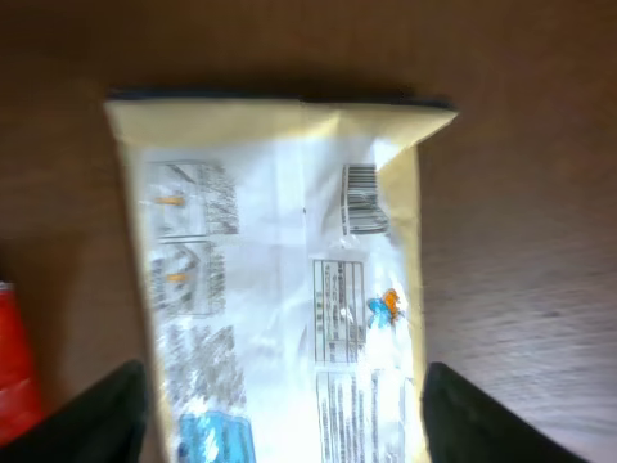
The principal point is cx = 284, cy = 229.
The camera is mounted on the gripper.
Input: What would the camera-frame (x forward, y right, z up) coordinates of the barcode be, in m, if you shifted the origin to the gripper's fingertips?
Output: [0.079, 0.030, 0.053]
